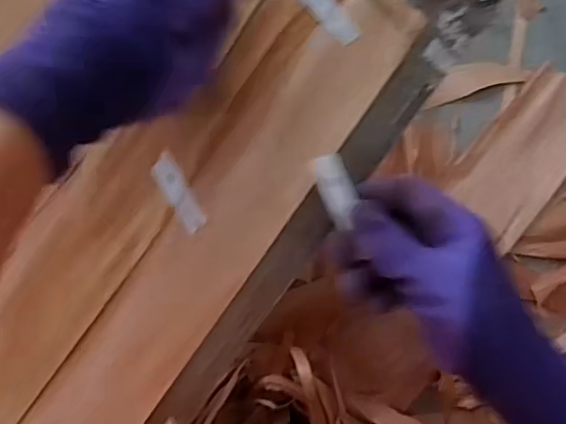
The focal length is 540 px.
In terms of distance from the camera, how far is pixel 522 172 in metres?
1.21

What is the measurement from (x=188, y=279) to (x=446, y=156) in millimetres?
1008

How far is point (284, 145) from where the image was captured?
34.6 cm

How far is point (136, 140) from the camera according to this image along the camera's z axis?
0.33m

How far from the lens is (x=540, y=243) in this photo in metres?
1.20

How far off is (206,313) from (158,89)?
153mm

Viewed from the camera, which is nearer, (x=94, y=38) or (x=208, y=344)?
(x=94, y=38)

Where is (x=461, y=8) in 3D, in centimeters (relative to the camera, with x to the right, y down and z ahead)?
(11.9, -13.6, 35.9)

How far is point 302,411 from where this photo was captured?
1075 mm

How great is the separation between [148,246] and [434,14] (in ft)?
0.80

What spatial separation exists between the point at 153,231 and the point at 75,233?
4.6 cm

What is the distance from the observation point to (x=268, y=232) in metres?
0.34

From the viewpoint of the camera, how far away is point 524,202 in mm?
1205

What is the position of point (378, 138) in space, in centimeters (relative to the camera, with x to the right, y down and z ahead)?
(6.3, -4.8, 35.3)

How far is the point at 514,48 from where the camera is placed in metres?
1.26

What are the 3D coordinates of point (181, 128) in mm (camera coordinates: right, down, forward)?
(-63, -52, 334)

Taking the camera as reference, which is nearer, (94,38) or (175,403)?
(94,38)

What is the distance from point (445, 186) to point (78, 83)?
43.06 inches

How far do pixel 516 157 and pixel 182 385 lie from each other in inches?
42.88

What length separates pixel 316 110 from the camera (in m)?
0.35
